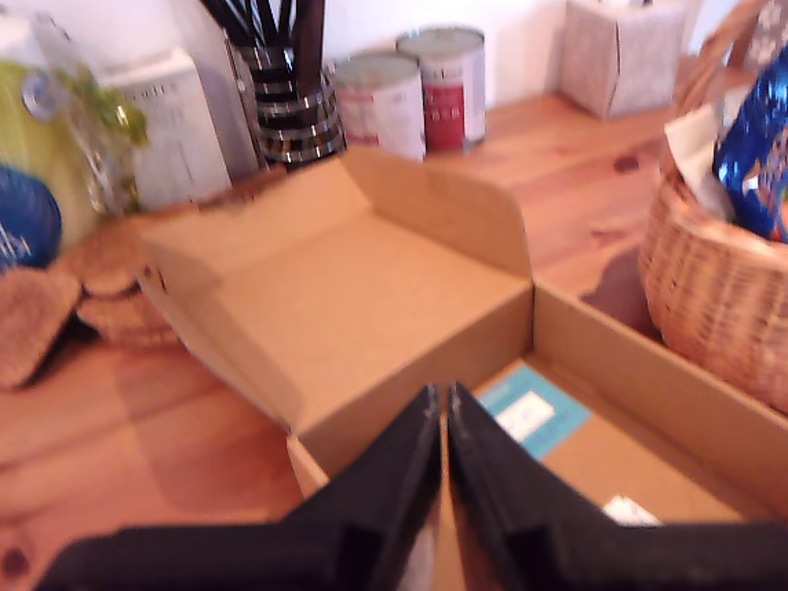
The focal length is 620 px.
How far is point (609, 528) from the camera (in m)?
0.057
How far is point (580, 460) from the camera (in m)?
0.375
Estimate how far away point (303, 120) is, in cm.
61.4
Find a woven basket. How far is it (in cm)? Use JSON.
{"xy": [757, 309], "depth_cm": 36.2}
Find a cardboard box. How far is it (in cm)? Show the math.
Location: (621, 53)
Edges: (563, 53), (678, 60)
Size in pixels = √((678 − 563)² + (60 − 53)²) = 115 px
True size ≈ 14.1 cm
Depth = focal length × true size / size in pixels = 620 × 14.1 / 115 = 76.0 cm
